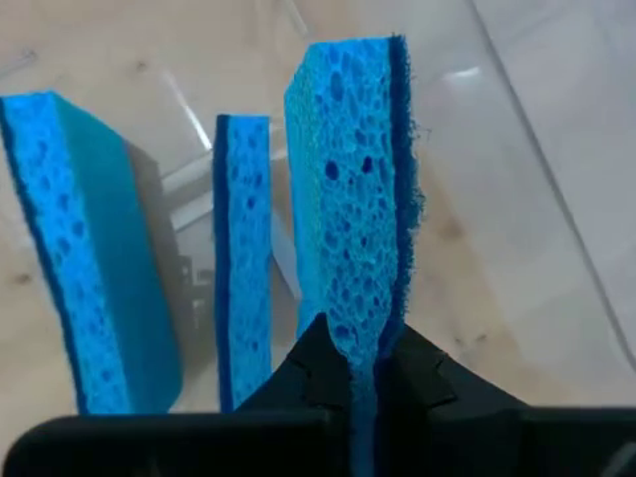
**Question:** Find the distance between the blue sponge at [351, 187] and the camera. Say it as you would aloud.
**Answer:** Sixty-nine millimetres.

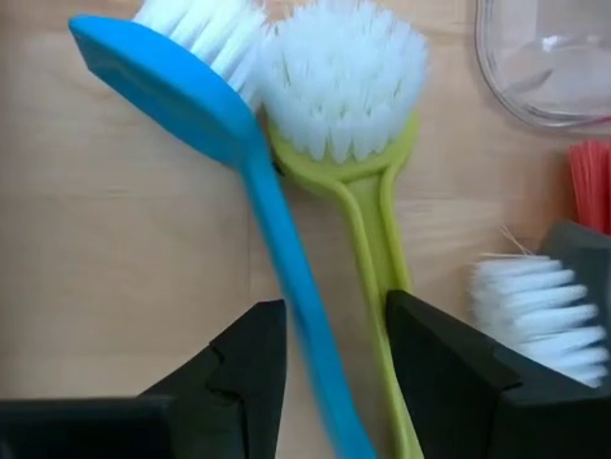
**Question:** Find the distance between the surface at [354, 297] and the camera. Say it as you would aloud.
**Answer:** One hundred thirty millimetres.

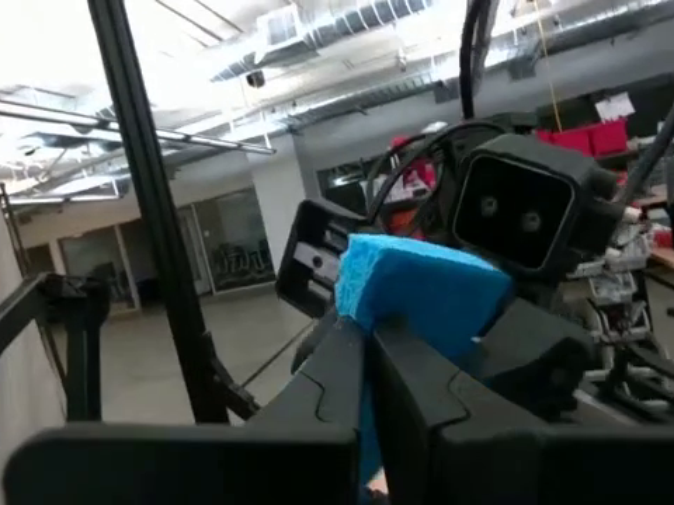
**Question:** Find the distance between the surface at [455, 379] and the camera. Say it as you would aloud.
**Answer:** Seventy-two millimetres.

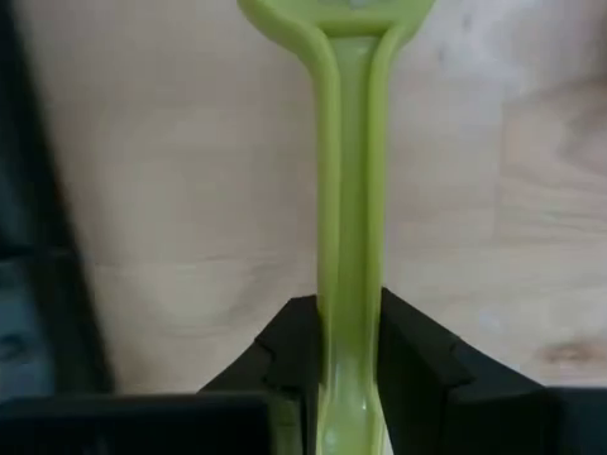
**Question:** Find the distance between the yellow-green handle at [344, 240] and the camera. Say it as you would aloud.
**Answer:** Eighty-seven millimetres.

